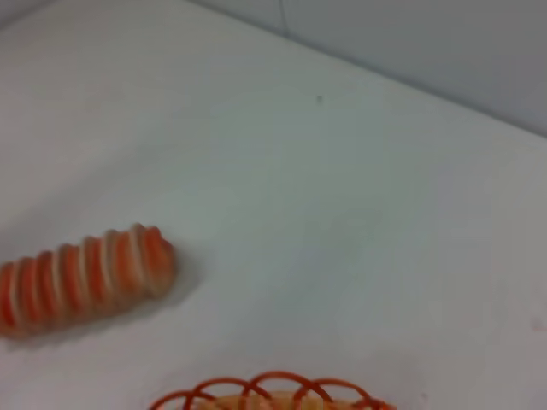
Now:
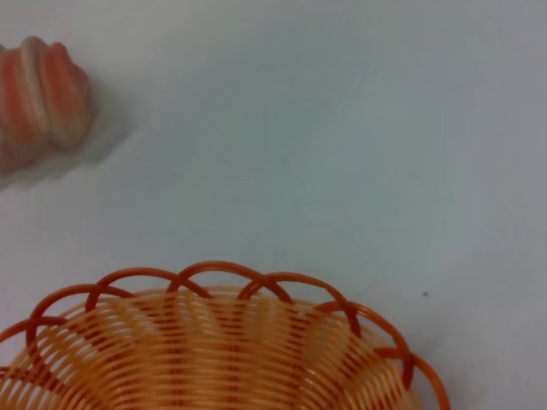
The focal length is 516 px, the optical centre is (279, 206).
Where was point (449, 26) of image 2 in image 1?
[440, 182]
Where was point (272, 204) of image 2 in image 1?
[308, 327]
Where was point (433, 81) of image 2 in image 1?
[430, 224]
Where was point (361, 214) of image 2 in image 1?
[378, 332]
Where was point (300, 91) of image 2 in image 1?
[327, 237]
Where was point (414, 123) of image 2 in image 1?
[417, 258]
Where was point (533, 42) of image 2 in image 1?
[507, 190]
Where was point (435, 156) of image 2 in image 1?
[435, 283]
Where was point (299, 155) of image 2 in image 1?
[328, 286]
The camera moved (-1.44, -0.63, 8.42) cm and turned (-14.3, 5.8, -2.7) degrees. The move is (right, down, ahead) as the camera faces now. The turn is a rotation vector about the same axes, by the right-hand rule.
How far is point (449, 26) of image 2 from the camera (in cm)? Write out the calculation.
In image 1: (440, 182)
Lens distortion: small
Without the rotation = (440, 182) rotated by (14.3, -5.8, 2.7) degrees = (393, 58)
Parallax in x = 393 - 449 = -56 px
Pixels from centre = 393 - 279 = 114 px
Depth = (focal length * move right - pixels from centre * move ahead) / parallax = (516 * (-1.44) - 114 * 8.42) / (-56) = (-743.04 - 959.88) / (-56) = -1702.92 / (-56) = 30.4 cm
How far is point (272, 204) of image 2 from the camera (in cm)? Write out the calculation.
In image 1: (308, 327)
Lens distortion: small
Without the rotation = (308, 327) rotated by (14.3, -5.8, 2.7) degrees = (253, 196)
Parallax in x = 253 - 272 = -19 px
Pixels from centre = 253 - 279 = -26 px
Depth = (focal length * move right - pixels from centre * move ahead) / parallax = (516 * (-1.44) - (-26) * 8.42) / (-19) = (-743.04 - (-218.92)) / (-19) = -524.12 / (-19) = 27.6 cm
